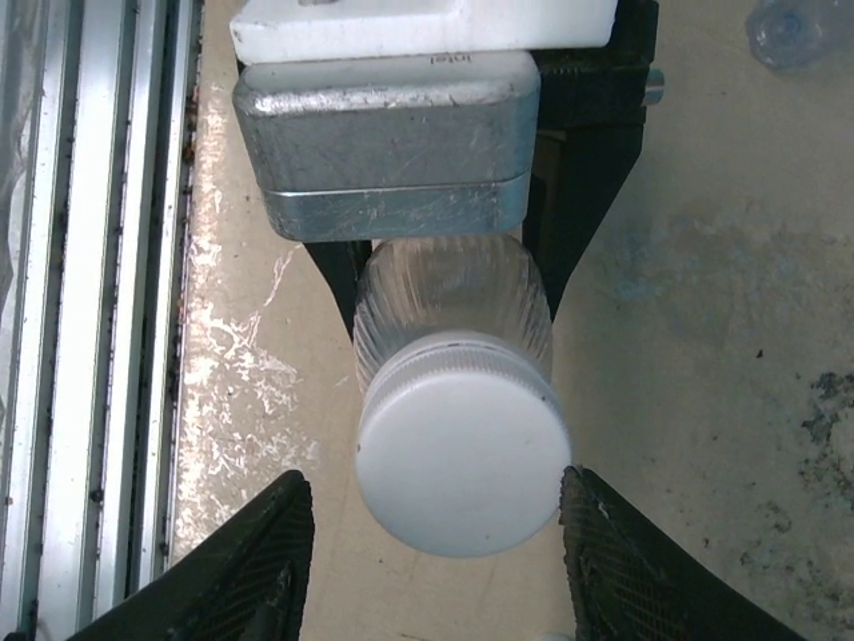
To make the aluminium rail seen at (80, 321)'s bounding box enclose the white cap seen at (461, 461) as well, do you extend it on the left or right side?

right

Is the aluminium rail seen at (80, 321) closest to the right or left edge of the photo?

left

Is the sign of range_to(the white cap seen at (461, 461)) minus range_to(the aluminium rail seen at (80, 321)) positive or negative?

negative

